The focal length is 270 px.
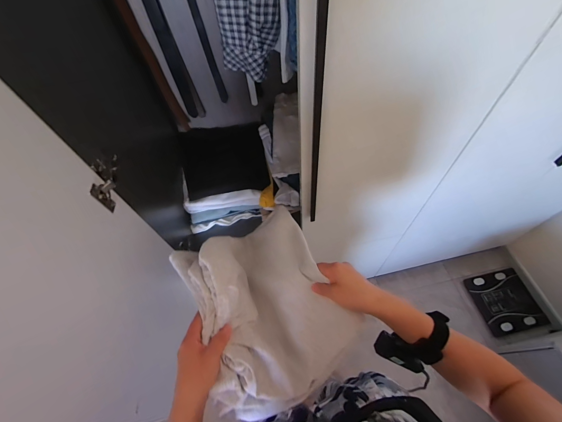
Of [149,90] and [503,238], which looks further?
[503,238]

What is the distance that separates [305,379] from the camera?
41.2 cm

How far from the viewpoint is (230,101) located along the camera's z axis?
0.94 m

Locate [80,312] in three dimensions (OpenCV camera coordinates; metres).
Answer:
(-0.292, 0.149, 0.401)

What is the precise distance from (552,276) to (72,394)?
1.44 meters

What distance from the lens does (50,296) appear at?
0.37 m

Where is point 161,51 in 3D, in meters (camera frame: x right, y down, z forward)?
(-0.338, -0.454, 0.779)

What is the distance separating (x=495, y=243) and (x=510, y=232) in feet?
0.29

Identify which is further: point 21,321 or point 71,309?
point 71,309

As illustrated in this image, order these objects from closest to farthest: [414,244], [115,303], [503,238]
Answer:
[115,303]
[503,238]
[414,244]

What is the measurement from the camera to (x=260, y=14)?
1.261 feet

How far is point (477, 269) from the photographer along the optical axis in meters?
1.24

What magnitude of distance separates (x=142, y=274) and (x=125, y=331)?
101 millimetres

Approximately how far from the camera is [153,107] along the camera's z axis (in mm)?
814

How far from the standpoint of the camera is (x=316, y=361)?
1.349ft

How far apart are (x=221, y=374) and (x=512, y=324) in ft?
4.10

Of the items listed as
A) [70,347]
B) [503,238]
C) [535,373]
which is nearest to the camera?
[70,347]

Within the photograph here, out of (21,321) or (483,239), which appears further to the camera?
(483,239)

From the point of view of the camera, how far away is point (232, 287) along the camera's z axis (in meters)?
0.43

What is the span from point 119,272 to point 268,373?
1.006 feet

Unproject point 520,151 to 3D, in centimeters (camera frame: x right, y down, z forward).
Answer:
(73.8, -18.3, 81.4)

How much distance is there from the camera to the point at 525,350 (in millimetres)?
766

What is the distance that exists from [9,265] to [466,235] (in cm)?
139.8
